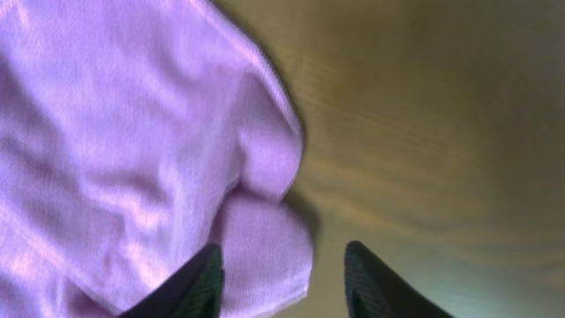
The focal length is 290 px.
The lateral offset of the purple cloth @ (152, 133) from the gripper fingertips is 3.5 in left.
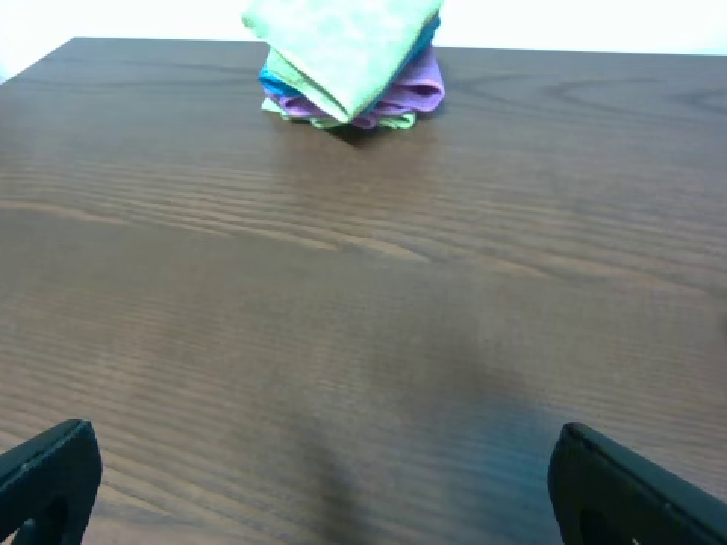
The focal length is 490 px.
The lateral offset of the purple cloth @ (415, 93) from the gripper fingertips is 3.2 in right.
